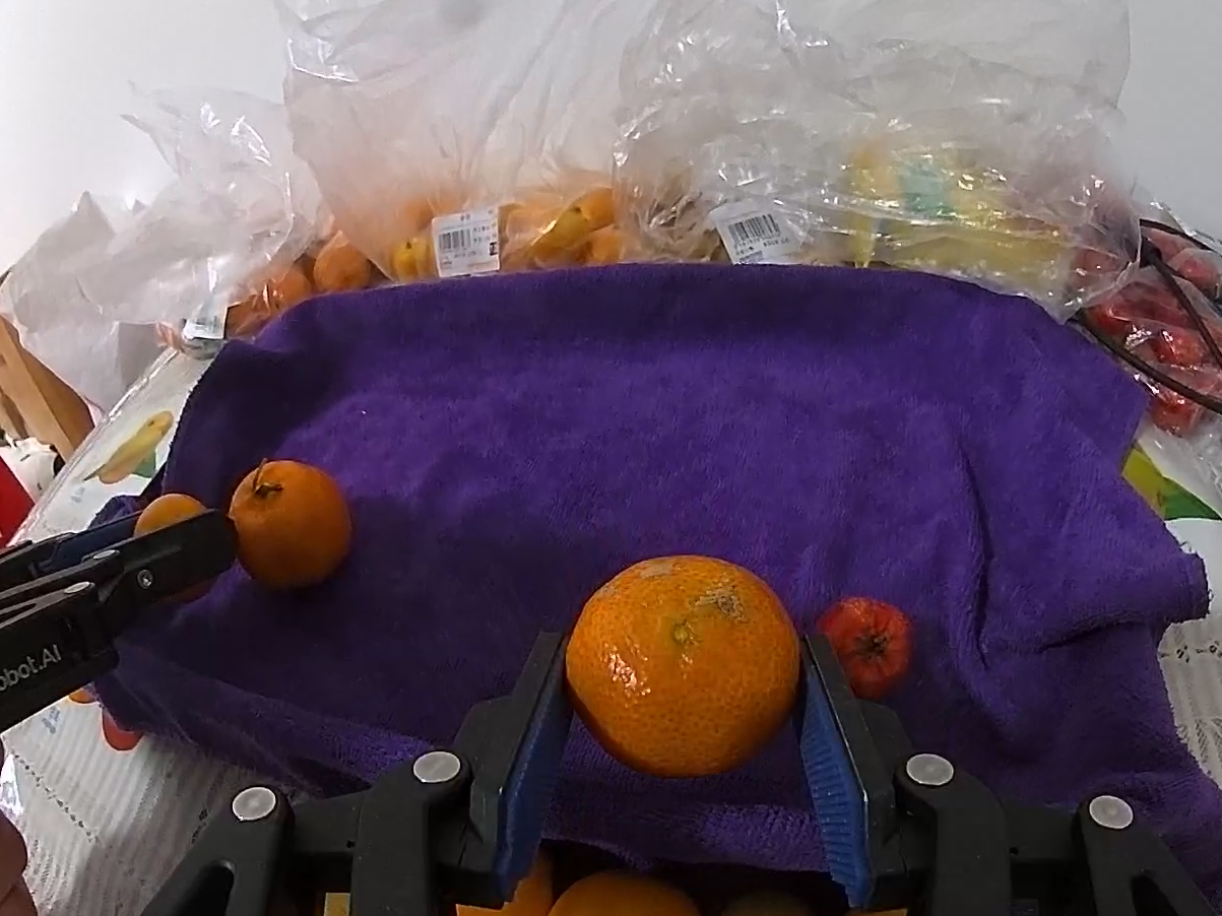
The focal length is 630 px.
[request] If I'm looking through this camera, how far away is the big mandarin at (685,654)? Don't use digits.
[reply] ninety-seven millimetres
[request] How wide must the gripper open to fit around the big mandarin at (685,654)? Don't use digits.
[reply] forty millimetres
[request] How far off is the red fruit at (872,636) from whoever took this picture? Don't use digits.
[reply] one hundred thirty-three millimetres
